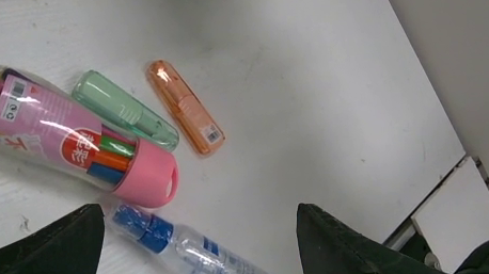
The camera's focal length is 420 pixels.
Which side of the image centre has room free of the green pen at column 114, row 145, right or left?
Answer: Right
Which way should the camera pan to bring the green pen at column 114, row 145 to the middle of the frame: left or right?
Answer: Left
